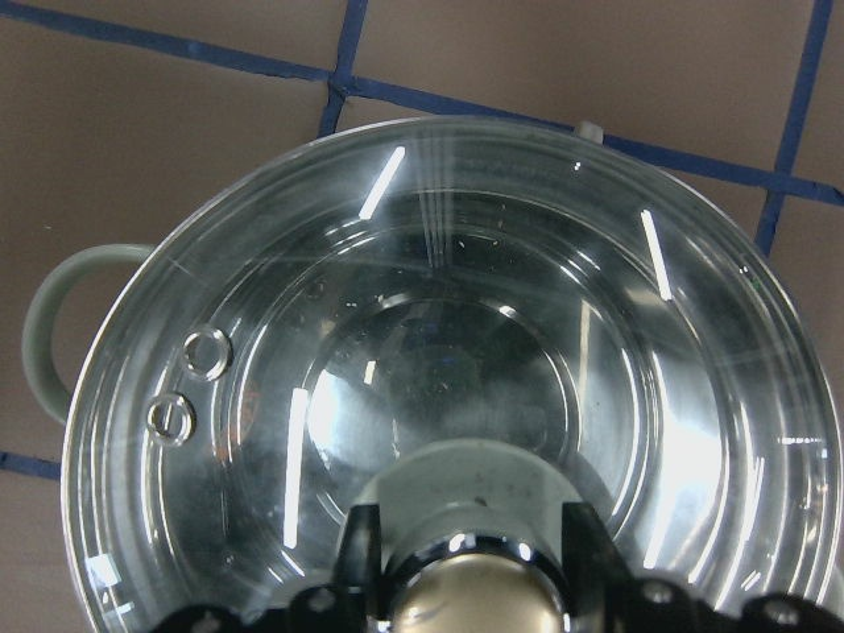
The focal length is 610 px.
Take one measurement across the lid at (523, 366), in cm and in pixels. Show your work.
Real size ≈ 23.2 cm
Edge pixels: (81, 380), (815, 357)
Apparent size = sqrt((815 - 81)^2 + (380 - 357)^2) = 734 px
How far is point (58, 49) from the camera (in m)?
0.32
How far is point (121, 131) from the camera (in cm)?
32.1
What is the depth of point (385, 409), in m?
0.28
